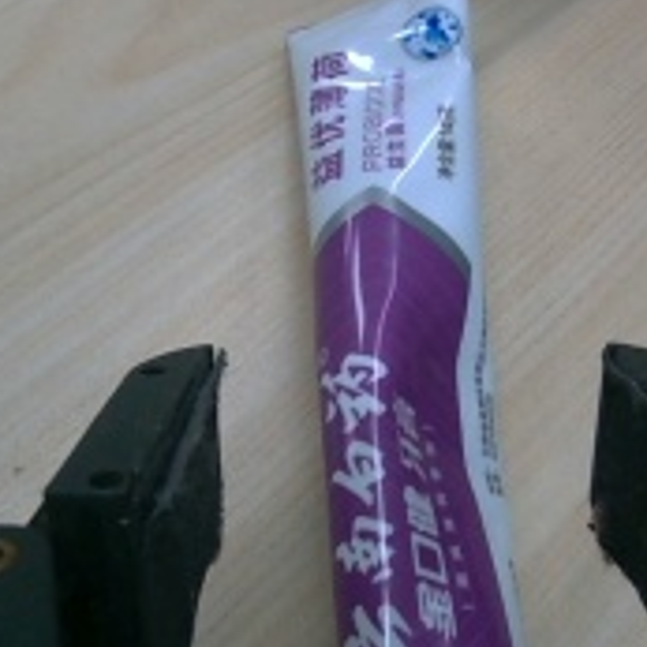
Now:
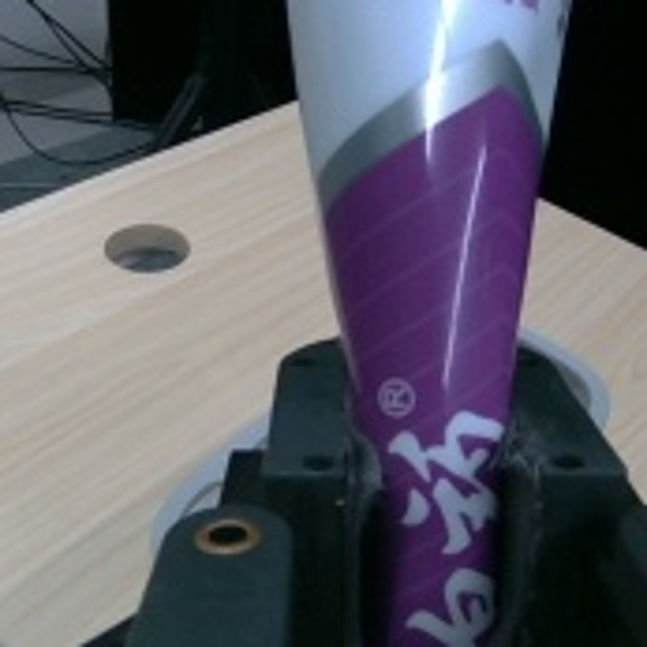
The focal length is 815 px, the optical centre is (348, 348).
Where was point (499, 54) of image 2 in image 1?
moved
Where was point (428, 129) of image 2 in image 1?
moved
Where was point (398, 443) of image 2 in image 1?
moved
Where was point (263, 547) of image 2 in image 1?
on the gripper
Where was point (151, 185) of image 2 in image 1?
out of view
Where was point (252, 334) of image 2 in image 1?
out of view
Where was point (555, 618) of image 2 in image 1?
on the gripper
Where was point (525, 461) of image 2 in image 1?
on the gripper
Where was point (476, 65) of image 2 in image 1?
moved
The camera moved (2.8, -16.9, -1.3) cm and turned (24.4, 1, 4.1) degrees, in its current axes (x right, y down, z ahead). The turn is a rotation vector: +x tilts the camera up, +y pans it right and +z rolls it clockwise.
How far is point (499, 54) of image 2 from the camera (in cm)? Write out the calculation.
In image 1: it moved, so can't triangulate
Depth ≈ 8.1 cm
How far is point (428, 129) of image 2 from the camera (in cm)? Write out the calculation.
In image 1: it moved, so can't triangulate
Depth ≈ 8.1 cm
